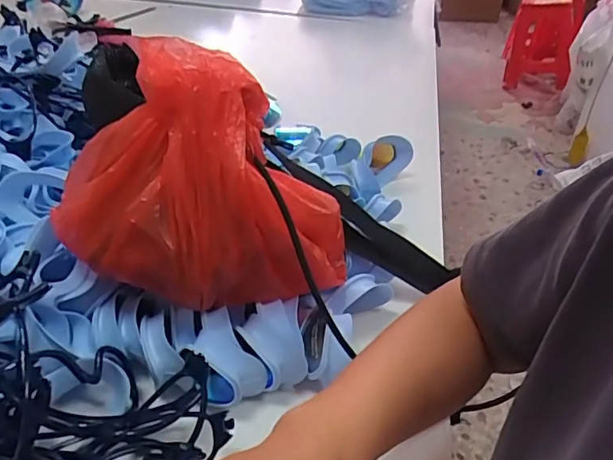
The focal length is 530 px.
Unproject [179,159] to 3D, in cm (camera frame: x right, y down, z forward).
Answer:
(-9.5, -5.3, 40.5)

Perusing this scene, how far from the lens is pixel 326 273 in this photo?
47.1cm

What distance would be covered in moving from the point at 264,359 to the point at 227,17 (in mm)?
1239

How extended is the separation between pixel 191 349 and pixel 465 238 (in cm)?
169.4

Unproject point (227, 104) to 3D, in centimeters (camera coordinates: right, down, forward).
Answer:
(-5.7, -9.2, 39.3)

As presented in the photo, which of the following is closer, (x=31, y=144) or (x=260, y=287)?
(x=260, y=287)

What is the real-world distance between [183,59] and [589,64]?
2516 millimetres

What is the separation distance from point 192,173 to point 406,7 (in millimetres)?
1291

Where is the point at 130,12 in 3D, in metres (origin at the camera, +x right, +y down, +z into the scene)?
(-0.480, -0.594, 1.483)

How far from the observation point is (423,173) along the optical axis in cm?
76.3

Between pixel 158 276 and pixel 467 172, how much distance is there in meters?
2.214

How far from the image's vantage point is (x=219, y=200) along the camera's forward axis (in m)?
0.400

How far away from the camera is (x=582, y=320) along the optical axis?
0.778ft

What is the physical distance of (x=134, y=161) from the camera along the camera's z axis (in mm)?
412

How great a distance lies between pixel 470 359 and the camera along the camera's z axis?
348 mm

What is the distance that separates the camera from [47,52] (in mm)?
769

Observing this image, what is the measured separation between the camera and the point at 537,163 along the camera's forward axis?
2454mm

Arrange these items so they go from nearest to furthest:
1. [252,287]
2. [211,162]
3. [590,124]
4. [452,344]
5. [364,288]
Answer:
[452,344] → [211,162] → [252,287] → [364,288] → [590,124]

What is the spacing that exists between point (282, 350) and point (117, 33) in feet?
3.150

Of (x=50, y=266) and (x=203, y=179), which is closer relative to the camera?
(x=203, y=179)

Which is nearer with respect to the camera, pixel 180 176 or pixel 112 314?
pixel 180 176

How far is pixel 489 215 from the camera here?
7.076 ft

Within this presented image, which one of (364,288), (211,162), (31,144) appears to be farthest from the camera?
(31,144)
